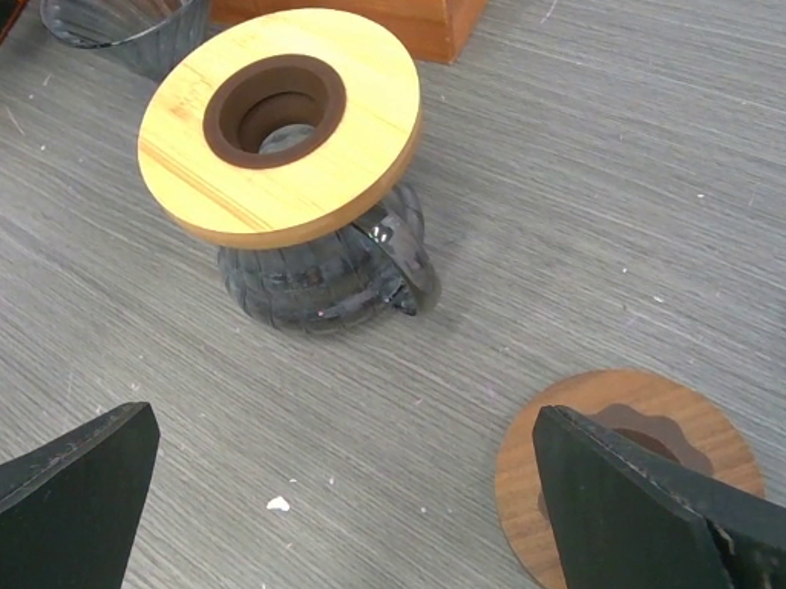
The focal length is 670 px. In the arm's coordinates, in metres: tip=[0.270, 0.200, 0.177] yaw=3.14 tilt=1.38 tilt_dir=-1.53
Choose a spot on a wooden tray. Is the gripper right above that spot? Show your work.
Wooden tray: pixel (431, 16)
Going straight down, the gripper lands at: (422, 555)
Offset right in the image ≈ 0.027 m
Offset up in the image ≈ 0.287 m
Image right, in the arm's axes = (cos(yaw), sin(yaw)) = (cos(3.14), sin(3.14)) = (-1.000, 0.002)
Image up, in the arm's axes = (-sin(yaw), cos(yaw)) = (-0.002, -1.000)
Move = offset right · image right + offset up · image up = 0.027 · (-1.000, 0.002) + 0.287 · (-0.002, -1.000) = (-0.028, -0.287) m
Goal = tip + move = (0.270, 0.200) + (-0.028, -0.287) = (0.242, -0.087) m
Length of the move = √((-0.028)² + (-0.287)²) = 0.288 m
Lined up (within 0.02 m)? 0.288 ≥ 0.02, so no
